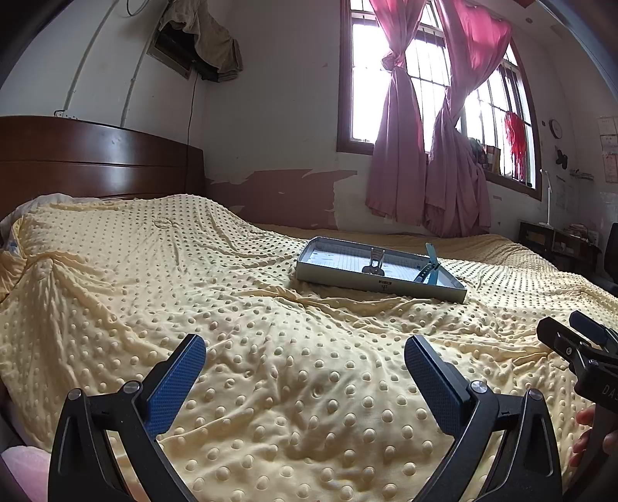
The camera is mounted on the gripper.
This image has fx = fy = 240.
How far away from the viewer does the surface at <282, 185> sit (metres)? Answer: That's 1.385 metres.
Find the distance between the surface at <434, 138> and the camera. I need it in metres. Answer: 1.178 metres or so.
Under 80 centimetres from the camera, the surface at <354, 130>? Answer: No.
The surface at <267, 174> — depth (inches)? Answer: The depth is 54.0 inches.
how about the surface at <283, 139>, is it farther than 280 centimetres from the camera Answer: No.
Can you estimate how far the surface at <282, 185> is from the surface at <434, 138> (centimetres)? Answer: 102.5 centimetres or so.
